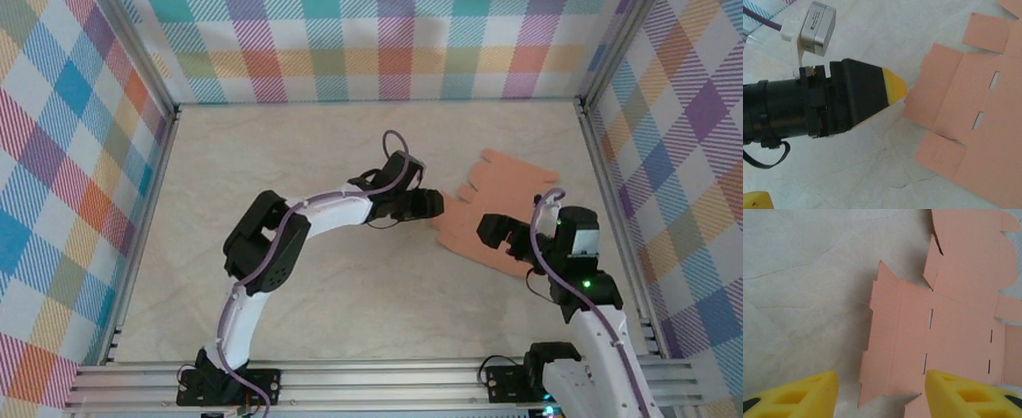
Please report the distance between the lens and the spot at pixel (x=925, y=77). Measure in millimetres.
I'd estimate 327 millimetres.

the depth at the spot at pixel (x=759, y=59) (millimetres)?
Maybe 735 millimetres.

Compared with the spot at pixel (x=981, y=21), is the spot at pixel (x=762, y=156) closer to the camera?
No

Could you estimate how far the spot at pixel (x=907, y=12) is from the camera (millimetres)?
The spot at pixel (x=907, y=12) sits about 392 millimetres away.

What's the length of the vector from the spot at pixel (x=981, y=21) to the spot at pixel (x=762, y=156) (millimetres)?
467 millimetres or so.

